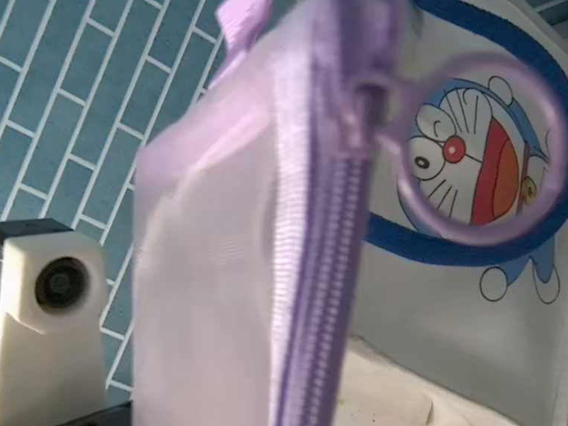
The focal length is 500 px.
Taking the off-white canvas bag located at (497, 300) as the reference, how far behind it is the spot at (111, 123) in depth?
a: 106 cm
b: 56 cm
c: 30 cm
-> c: 30 cm
Say whether the spot at (503, 244) is located less than 70 cm from the camera that shot this.
a: No
b: Yes
-> b: Yes
Depth of the spot at (23, 20) from the viewer?
a: 108 cm
b: 189 cm
c: 35 cm
d: 62 cm
-> d: 62 cm
Out of the spot at (399, 361) and the spot at (325, 281), which is closer in?
a: the spot at (325, 281)
b: the spot at (399, 361)
-> a: the spot at (325, 281)
Which object, the spot at (485, 214) or the spot at (34, 270), has more distance to the camera?
a: the spot at (34, 270)
b: the spot at (485, 214)
-> b: the spot at (485, 214)
Any idea how far the off-white canvas bag located at (497, 300) is from the spot at (485, 214)? Round it.
-> 6 cm
